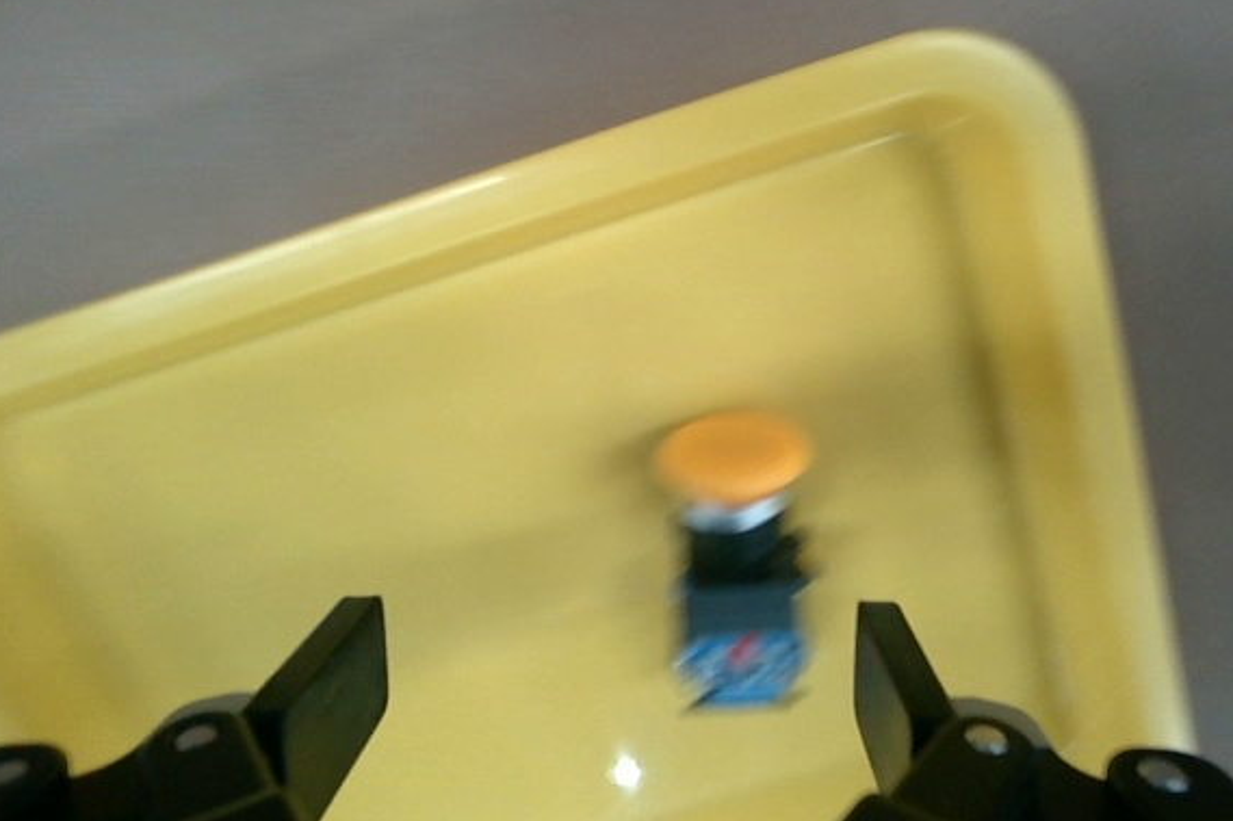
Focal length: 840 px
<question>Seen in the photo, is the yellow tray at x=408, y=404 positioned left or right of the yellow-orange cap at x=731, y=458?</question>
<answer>Left.</answer>
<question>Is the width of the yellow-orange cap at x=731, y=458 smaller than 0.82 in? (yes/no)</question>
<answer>No.</answer>
